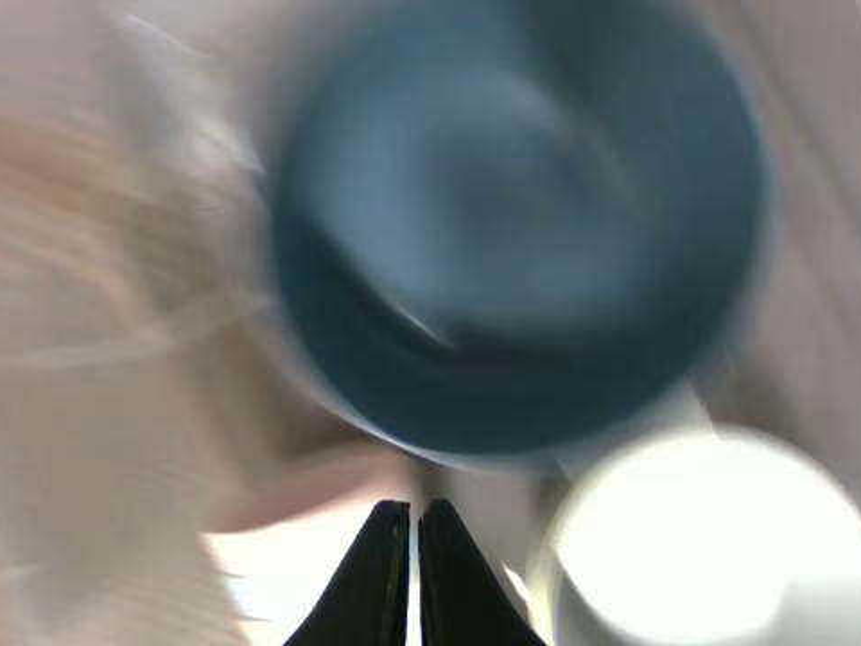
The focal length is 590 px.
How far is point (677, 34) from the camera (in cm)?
28.8
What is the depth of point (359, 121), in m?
0.30
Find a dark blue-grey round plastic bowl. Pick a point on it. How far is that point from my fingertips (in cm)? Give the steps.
Where the fingertips would meet: at (395, 530), depth ≈ 9.5 cm
Dark blue-grey round plastic bowl: at (501, 404), depth ≈ 27.9 cm
Ahead = object depth - fingertip depth = 27.9 - 9.5 = 18.4 cm
Right of the fingertips ≈ 4.9 cm
Down from the fingertips ≈ 0.5 cm
Total distance = √(ahead² + right² + down²) = √(18.4² + 4.9² + 0.5²) = 19.0 cm
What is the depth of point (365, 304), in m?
0.29
